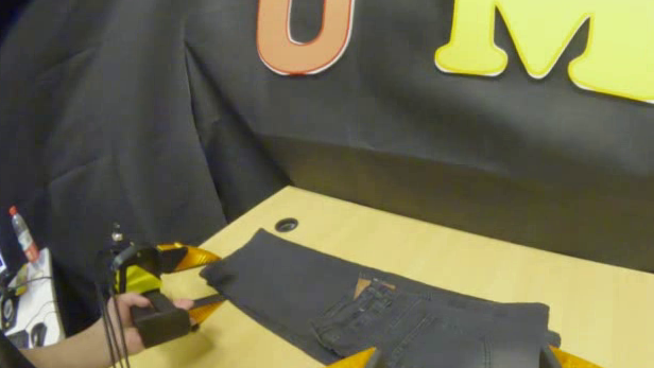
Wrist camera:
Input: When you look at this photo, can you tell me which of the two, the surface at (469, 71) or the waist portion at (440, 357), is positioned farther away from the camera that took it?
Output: surface at (469, 71)
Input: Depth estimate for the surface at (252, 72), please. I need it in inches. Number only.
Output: 34.4
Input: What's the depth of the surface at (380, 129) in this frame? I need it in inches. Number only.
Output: 26.1
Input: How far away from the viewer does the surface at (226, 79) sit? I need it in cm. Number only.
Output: 92.9
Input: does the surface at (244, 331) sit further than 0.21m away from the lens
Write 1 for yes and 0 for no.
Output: 1
